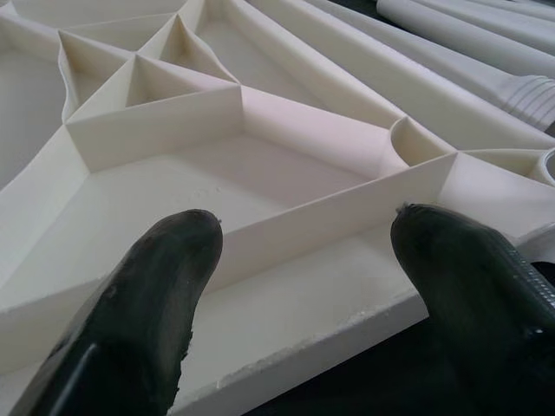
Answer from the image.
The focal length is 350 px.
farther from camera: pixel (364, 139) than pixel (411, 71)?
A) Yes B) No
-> B
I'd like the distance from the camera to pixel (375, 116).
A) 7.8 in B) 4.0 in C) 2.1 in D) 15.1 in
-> A
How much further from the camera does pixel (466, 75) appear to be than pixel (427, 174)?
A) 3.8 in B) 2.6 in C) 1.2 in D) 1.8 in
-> D
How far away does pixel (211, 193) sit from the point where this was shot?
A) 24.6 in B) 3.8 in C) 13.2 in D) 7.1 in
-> D
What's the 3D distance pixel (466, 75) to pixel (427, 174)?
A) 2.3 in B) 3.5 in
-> B
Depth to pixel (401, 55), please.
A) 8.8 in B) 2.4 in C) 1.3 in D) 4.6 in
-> A
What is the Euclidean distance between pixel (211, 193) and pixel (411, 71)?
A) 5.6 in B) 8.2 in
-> A
